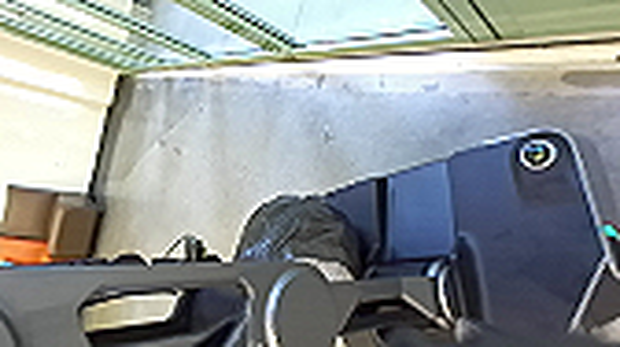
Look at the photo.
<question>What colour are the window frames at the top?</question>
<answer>The window frames are pale green.</answer>
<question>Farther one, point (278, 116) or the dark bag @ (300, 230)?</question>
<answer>point (278, 116)</answer>
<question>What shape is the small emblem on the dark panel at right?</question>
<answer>Round, like a ring</answer>
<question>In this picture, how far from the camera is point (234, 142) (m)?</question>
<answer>1.91 m</answer>
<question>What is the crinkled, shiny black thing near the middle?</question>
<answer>A black plastic bag</answer>
